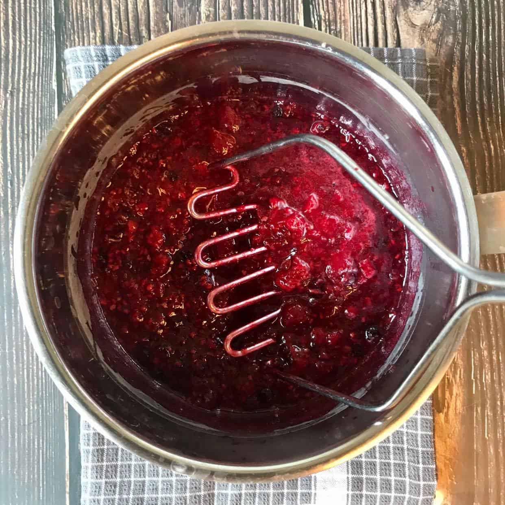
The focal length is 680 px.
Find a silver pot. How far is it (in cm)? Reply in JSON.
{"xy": [114, 131], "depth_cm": 32.5}
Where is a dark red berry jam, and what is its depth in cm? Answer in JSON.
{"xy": [294, 235], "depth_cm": 35.0}
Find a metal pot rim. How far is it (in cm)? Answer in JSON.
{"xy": [31, 211], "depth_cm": 29.2}
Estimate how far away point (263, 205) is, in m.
0.349
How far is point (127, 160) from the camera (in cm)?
34.1
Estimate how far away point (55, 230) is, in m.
0.315
